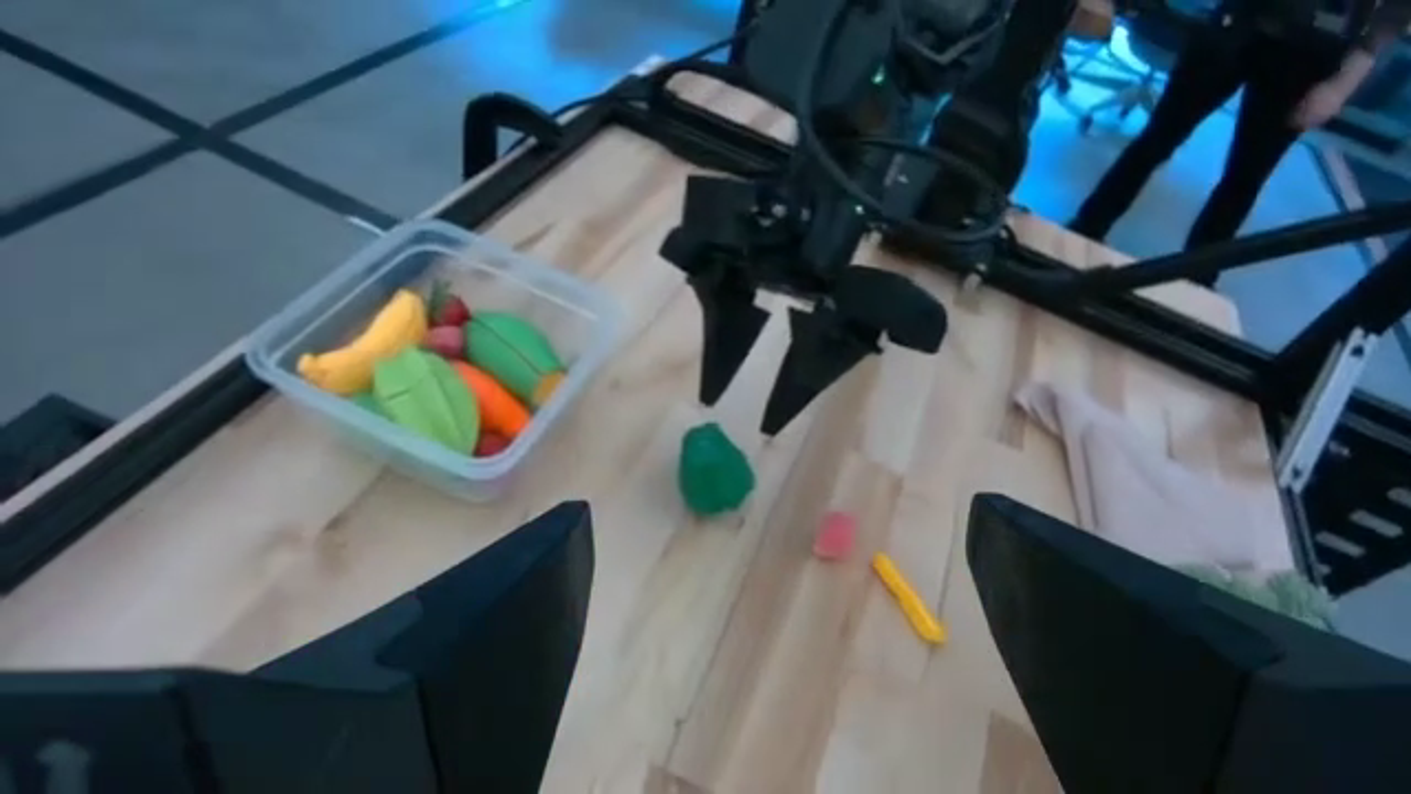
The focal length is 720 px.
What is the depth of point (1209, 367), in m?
0.714
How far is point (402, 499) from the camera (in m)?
0.427
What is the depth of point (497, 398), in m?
0.451
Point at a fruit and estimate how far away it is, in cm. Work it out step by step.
Position in the image: (424, 395)
Opposite edges: (375, 368), (479, 420)
Apparent size = √((479 - 375)² + (420 - 368)²) = 116 px
Actual size ≈ 6.4 cm
Distance = focal length × actual size / apparent size = 720 × 6.4 / 116 = 39.7 cm
